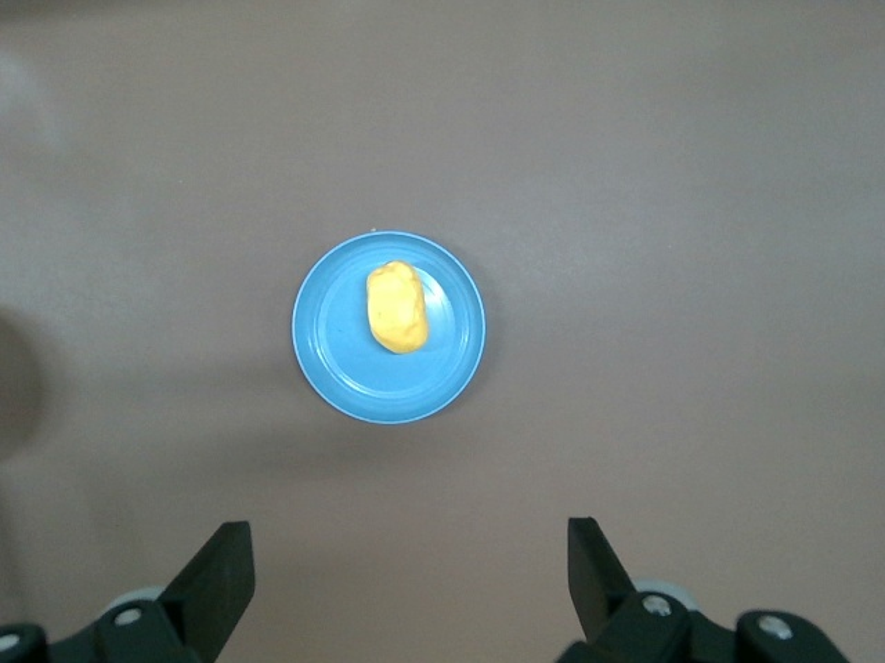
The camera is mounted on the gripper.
In the wrist image, what vertical offset does the yellow potato have from the end effector's pointing axis, in cm? Just the number. Use signs: + is down. -3.7
how far in front of the tool tip is the yellow potato, along the approach
Use cm. Just the number. 36.0
How big is the sideways gap from the hand to the blue plate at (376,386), and which way, in cm? Just the number. Positive means left. 5.8
